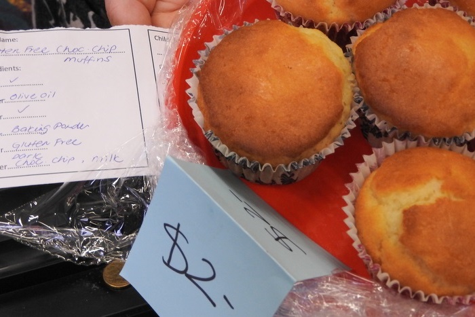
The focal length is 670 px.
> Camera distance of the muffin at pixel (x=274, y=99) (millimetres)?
About 278 mm from the camera.
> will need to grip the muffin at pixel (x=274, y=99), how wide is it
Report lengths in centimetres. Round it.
Something like 7 cm.
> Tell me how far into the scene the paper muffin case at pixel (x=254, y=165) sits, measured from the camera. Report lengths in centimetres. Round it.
The depth is 29 cm.
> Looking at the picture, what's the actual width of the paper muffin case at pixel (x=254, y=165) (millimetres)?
Best guess: 67 mm.
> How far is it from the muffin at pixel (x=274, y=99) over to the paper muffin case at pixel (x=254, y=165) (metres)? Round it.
It comes to 0.03 m.
